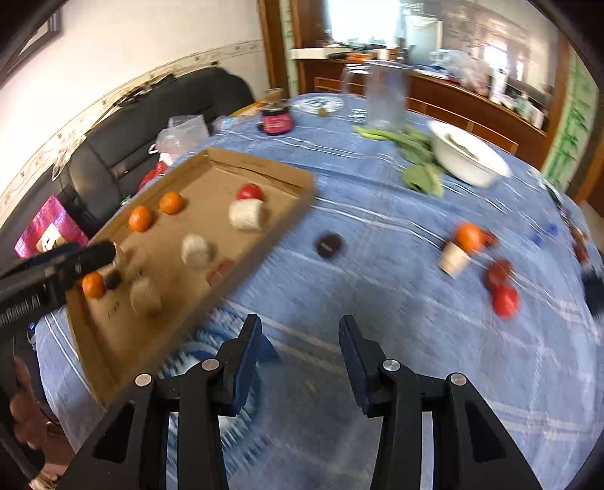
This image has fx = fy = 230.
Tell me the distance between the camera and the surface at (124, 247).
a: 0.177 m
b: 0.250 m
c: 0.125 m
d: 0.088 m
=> b
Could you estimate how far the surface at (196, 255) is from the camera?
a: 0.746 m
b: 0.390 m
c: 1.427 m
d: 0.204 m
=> d
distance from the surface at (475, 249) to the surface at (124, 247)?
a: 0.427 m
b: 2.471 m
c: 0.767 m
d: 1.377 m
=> a
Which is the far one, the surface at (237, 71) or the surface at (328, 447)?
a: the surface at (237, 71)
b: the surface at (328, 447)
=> a
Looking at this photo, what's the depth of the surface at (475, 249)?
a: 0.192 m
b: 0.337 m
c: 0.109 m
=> a
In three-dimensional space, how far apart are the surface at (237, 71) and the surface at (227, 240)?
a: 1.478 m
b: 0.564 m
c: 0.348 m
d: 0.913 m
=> a
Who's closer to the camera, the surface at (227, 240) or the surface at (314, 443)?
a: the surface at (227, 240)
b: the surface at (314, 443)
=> b
